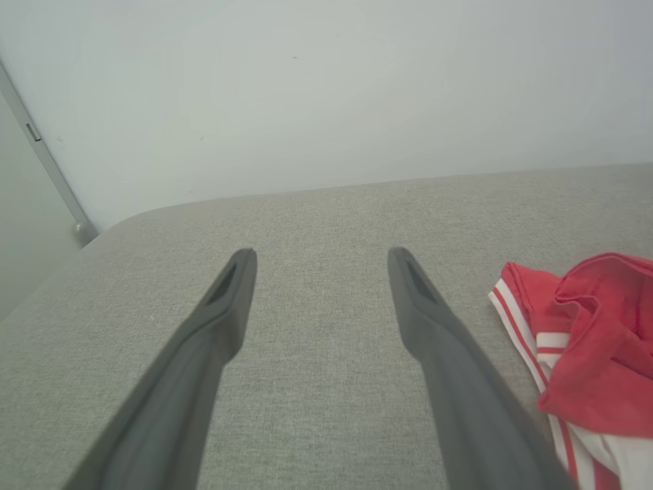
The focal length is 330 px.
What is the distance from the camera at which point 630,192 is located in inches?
13.58

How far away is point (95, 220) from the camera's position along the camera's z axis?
815 mm

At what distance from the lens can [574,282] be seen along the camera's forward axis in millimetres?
186

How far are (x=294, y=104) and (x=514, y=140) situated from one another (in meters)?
0.42

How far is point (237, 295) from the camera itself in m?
0.09

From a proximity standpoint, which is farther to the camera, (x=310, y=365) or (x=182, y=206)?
(x=182, y=206)

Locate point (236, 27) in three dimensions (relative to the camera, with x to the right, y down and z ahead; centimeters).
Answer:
(-15.3, -36.9, 54.6)

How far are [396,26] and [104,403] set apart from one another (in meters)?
0.61

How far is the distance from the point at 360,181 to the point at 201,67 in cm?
36.3

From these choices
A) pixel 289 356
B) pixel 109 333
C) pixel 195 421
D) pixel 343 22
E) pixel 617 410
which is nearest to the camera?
pixel 195 421

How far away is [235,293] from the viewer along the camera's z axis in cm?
8.8

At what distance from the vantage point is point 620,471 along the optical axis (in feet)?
0.46

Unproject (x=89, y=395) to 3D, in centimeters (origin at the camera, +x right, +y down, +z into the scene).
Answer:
(-16.5, 10.5, 23.1)

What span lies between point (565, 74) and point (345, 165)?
415 mm

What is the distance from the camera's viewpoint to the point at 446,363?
0.07 meters

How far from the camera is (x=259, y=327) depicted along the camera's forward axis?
0.26 meters

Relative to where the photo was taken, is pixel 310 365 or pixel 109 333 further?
pixel 109 333

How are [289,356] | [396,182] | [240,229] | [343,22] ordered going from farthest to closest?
[343,22]
[396,182]
[240,229]
[289,356]

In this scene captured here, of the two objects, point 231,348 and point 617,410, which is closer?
point 231,348

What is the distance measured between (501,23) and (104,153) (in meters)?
0.80

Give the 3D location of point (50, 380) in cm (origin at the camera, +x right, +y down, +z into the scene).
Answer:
(-20.8, 10.3, 24.9)

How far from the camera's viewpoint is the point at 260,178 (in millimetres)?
700

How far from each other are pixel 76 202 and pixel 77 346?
2.175 ft
